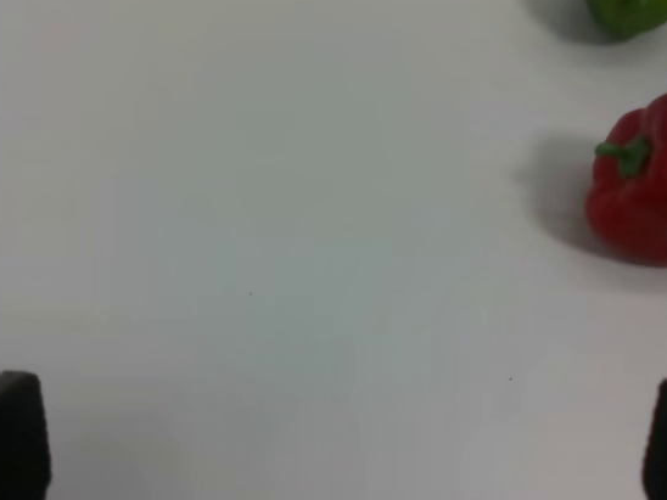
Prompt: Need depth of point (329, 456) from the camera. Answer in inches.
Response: approximately 14.0 in

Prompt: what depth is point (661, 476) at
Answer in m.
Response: approximately 0.121 m

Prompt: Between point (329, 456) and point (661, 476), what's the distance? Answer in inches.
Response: approximately 9.8 in

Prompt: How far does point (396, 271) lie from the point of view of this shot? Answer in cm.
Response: approximately 40.9 cm

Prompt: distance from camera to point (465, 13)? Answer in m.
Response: approximately 0.508 m

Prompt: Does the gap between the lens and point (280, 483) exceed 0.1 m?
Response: yep

